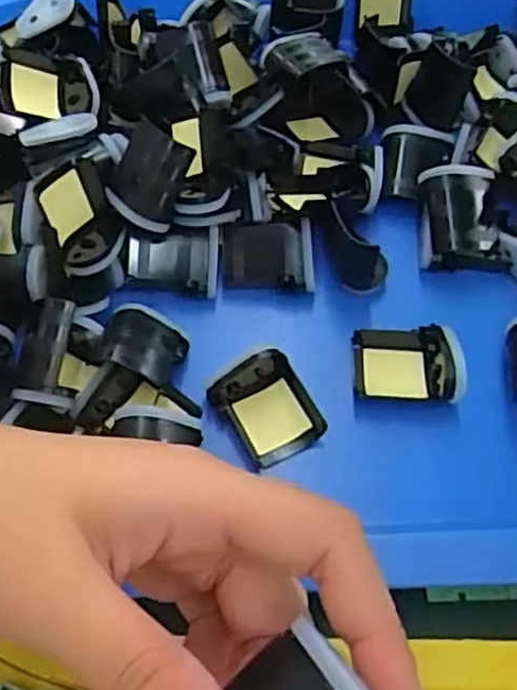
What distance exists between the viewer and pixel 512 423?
0.305 metres

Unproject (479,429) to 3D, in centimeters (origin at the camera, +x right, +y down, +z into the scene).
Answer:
(9.1, 3.3, 30.5)

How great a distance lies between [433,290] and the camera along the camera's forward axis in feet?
1.087

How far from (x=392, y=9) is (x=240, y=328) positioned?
225mm

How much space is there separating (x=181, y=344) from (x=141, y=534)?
0.145m

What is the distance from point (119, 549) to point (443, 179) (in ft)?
0.768

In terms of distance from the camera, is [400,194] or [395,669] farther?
[400,194]

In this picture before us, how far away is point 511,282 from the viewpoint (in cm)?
32.8

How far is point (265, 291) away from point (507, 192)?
12.5 centimetres

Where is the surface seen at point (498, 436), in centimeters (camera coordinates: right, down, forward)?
(9.8, 3.6, 30.4)

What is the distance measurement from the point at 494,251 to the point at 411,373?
0.072 meters

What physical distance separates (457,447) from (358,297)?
7.8 centimetres

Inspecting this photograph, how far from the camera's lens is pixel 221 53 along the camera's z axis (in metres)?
0.343

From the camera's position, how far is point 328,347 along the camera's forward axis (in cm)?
31.9

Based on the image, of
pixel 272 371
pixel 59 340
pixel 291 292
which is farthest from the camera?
pixel 291 292

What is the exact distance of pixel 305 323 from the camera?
32.4cm

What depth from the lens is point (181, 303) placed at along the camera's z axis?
0.322m

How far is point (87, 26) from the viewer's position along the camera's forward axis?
0.391m

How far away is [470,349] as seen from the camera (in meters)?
0.320

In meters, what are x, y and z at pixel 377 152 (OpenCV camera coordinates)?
(0.058, -0.095, 0.338)

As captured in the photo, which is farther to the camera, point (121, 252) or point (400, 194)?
point (400, 194)

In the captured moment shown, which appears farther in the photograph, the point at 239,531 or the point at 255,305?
the point at 255,305

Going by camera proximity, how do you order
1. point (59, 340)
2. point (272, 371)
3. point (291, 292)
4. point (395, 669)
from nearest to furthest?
point (395, 669) < point (59, 340) < point (272, 371) < point (291, 292)
